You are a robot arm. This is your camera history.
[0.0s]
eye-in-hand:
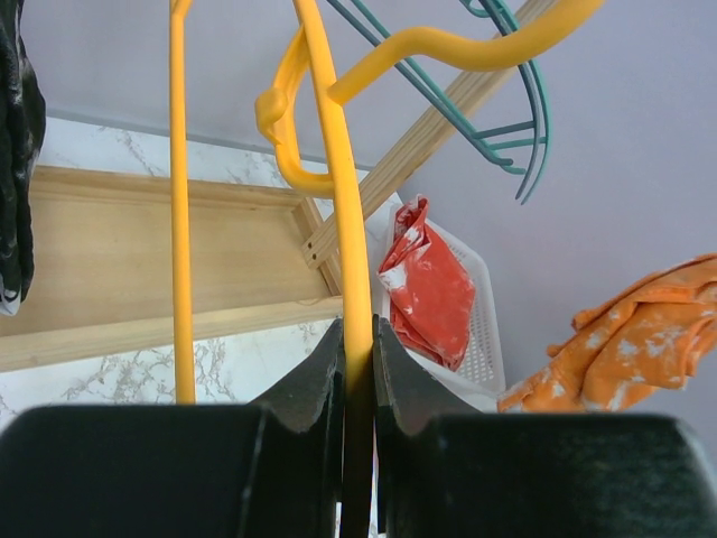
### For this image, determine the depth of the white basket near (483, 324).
33.7 in

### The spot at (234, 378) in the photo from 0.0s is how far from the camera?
22.9 in

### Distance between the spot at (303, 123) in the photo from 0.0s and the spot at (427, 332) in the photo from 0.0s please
20.1 in

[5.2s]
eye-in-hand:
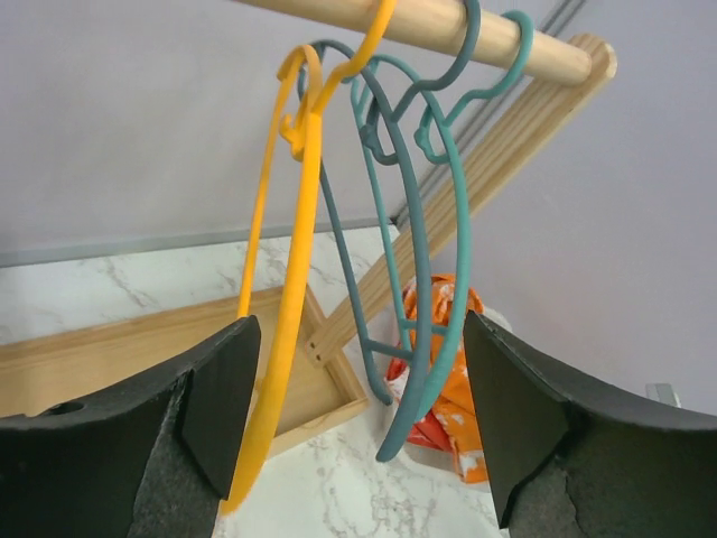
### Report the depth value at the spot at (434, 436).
24.7 in

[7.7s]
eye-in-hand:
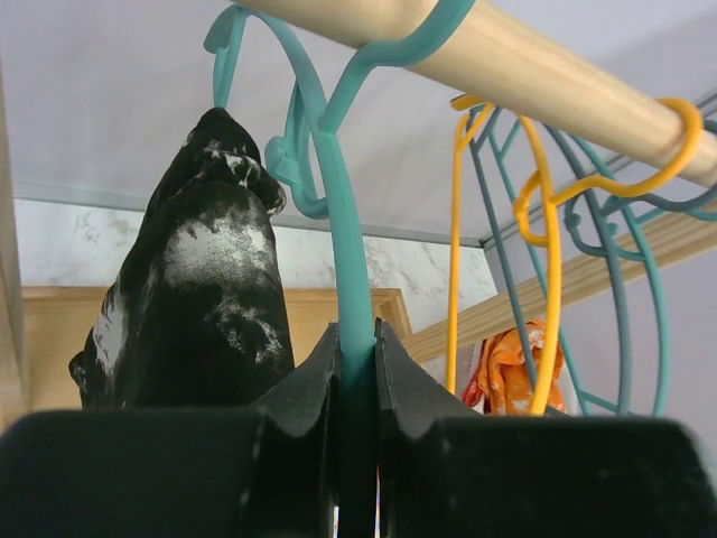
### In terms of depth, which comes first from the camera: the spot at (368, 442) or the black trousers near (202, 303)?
The spot at (368, 442)

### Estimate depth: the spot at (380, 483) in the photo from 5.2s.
26.3 in

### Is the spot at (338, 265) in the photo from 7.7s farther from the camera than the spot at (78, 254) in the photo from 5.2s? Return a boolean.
False

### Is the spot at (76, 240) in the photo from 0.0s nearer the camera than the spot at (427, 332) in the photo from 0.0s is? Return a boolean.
True

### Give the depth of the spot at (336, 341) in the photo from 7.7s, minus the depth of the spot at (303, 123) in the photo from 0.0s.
-30.8 in

